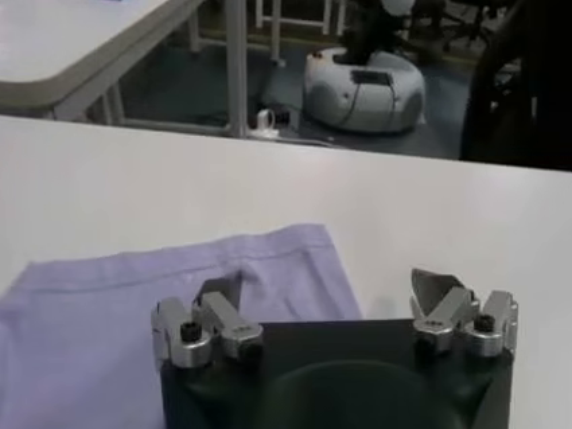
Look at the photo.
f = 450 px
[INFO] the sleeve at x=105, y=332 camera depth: 8.0 in
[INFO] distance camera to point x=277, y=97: 94.6 in
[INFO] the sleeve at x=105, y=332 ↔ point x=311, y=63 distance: 79.0 in
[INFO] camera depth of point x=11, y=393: 7.1 in
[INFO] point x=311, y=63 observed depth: 81.0 in
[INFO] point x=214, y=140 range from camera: 13.5 in
